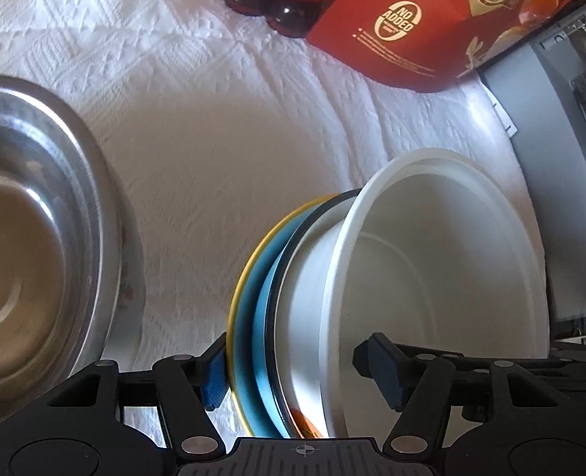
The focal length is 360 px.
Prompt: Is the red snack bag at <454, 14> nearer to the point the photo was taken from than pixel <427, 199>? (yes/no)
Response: No.

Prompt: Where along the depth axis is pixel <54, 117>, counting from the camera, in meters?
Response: 0.126 m.

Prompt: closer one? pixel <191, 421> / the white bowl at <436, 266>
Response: Pixel <191, 421>.

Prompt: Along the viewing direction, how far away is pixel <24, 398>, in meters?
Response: 0.127 m.

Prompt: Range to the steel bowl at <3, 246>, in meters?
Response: 0.143 m.

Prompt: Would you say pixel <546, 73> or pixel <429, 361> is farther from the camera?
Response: Pixel <546, 73>.

